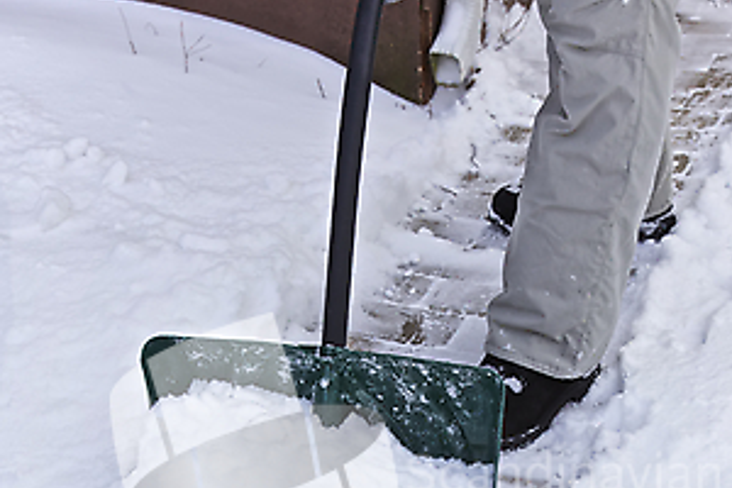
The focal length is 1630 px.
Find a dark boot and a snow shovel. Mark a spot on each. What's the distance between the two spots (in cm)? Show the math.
Dark boot: at (513, 198), depth ≈ 267.8 cm
Snow shovel: at (333, 367), depth ≈ 195.8 cm
Gap across the image ≈ 41.4 cm
Depth gap = 267.8 - 195.8 = 72.0 cm
Distance = √(gap across the image² + depth gap²) = √(41.4² + 72.0²) = 83.1 cm
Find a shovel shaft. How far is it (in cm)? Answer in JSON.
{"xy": [352, 154], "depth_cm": 200.7}
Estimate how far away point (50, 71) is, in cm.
270.9
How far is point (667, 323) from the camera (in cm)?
237.8
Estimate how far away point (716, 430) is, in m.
2.158
